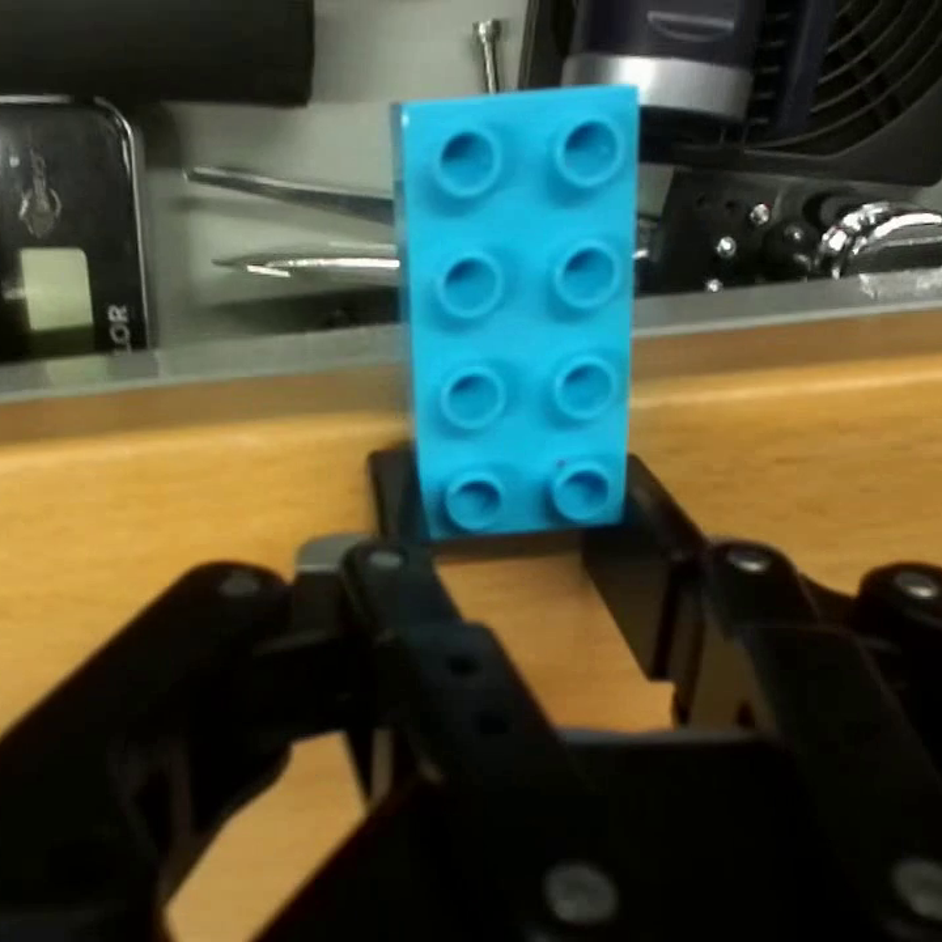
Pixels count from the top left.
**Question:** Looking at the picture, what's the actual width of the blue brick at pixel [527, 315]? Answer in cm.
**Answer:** It's about 3.4 cm across.

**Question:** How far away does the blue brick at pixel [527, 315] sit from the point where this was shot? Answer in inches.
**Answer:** Depth: 5.6 in.

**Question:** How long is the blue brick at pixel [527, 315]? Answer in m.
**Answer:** About 0.065 m, I think.

